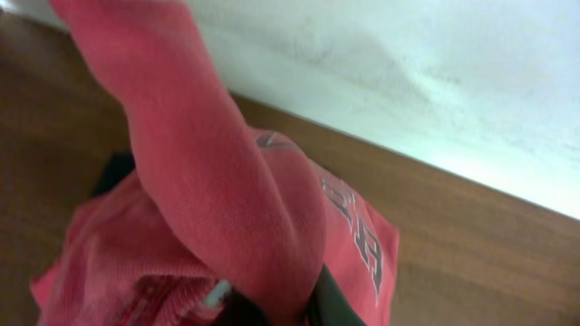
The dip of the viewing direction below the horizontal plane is 69 deg.
